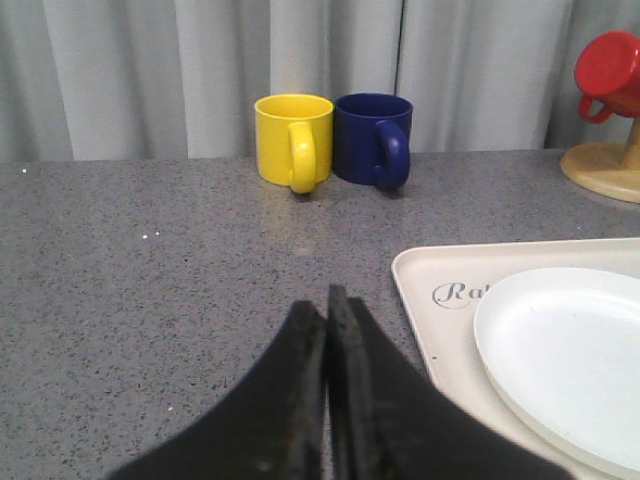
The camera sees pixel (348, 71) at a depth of 63.1 centimeters.
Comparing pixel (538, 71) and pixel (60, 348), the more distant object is pixel (538, 71).
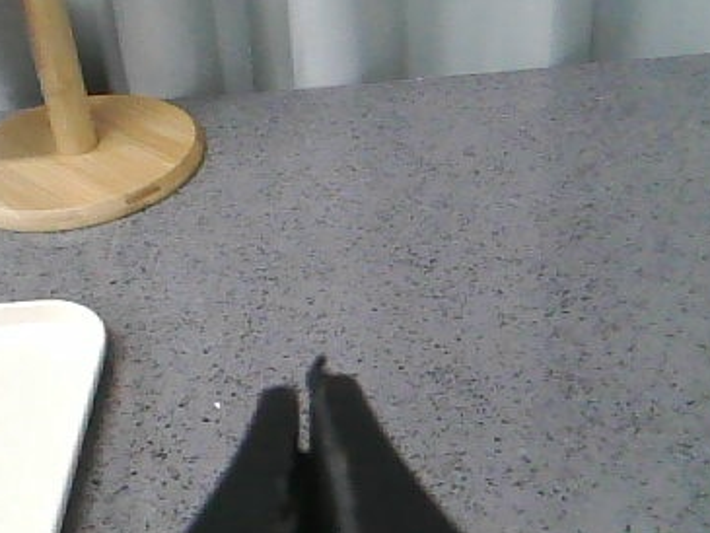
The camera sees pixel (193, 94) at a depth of 64.2 centimeters.
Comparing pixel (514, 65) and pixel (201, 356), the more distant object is pixel (514, 65).
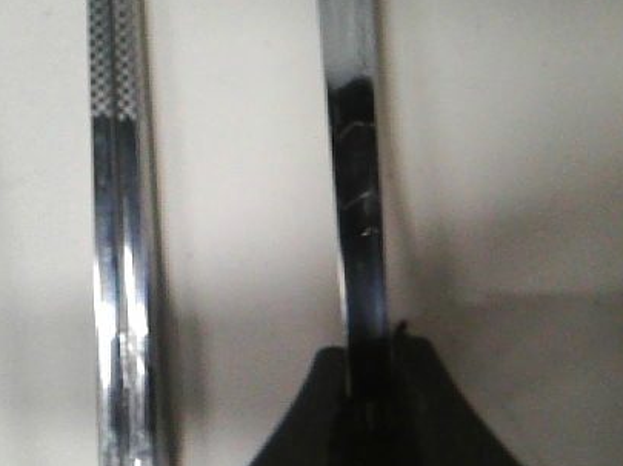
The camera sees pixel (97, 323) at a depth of 13.5 centimeters.
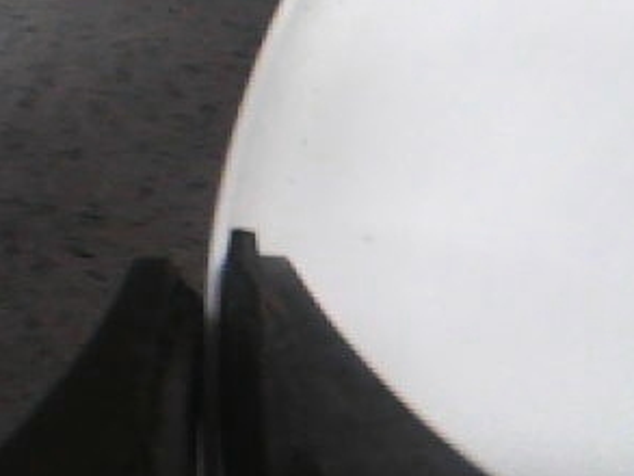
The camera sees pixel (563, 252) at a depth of 17.0 centimeters.
